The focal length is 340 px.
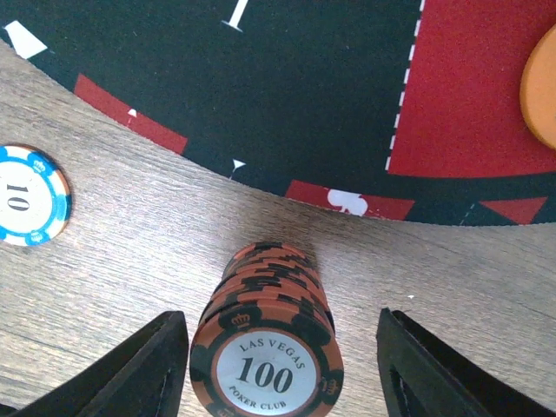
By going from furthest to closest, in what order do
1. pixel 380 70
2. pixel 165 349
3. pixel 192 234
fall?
pixel 192 234, pixel 380 70, pixel 165 349

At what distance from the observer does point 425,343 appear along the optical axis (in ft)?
0.23

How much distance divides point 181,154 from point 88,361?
106mm

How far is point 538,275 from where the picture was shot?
0.13 metres

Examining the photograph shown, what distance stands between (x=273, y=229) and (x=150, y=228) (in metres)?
0.05

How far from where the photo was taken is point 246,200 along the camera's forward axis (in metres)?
0.13

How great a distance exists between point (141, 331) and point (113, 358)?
0.51 inches

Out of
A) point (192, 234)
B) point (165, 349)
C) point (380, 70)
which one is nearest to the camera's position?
point (165, 349)

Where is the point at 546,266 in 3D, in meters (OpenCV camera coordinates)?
(0.107, 0.023, 0.132)

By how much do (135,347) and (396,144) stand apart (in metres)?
0.10

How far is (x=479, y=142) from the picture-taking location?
0.12m

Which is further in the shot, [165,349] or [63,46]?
[63,46]

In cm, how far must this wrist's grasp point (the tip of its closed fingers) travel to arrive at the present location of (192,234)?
5.9

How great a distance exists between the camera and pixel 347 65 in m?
0.12

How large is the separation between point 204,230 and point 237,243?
14 millimetres

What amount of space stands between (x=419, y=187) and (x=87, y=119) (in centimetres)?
12.6

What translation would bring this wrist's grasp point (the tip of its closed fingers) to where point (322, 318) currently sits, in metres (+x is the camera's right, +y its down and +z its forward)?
(0.011, -0.006, -0.006)

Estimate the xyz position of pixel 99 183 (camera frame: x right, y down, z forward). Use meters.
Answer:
(-0.069, -0.010, 0.132)

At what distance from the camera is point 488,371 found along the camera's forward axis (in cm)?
14.2

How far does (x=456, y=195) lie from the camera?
0.12 metres

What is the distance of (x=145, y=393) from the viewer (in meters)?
0.07

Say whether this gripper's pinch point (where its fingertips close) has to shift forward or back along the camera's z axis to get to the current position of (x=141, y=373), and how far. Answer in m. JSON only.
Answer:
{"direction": "back", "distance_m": 0.029}

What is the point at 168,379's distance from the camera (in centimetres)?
8.2

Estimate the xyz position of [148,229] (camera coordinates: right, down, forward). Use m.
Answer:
(-0.051, 0.009, 0.136)

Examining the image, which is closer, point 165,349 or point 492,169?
point 165,349

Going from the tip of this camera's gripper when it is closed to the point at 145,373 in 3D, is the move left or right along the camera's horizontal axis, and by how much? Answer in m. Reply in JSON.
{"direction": "left", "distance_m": 0.028}
